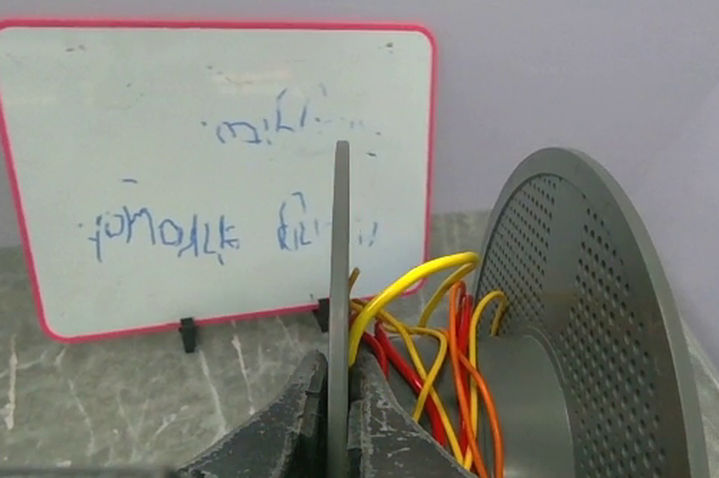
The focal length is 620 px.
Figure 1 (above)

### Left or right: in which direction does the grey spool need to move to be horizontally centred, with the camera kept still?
Left

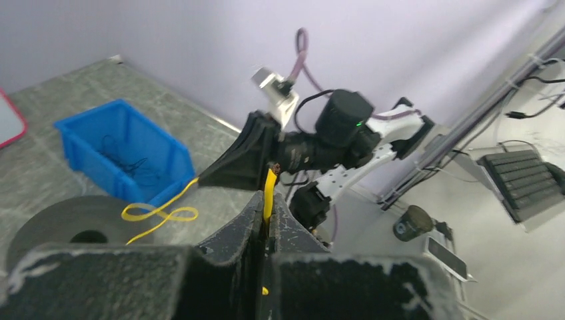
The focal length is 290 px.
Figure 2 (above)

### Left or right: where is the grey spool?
Left

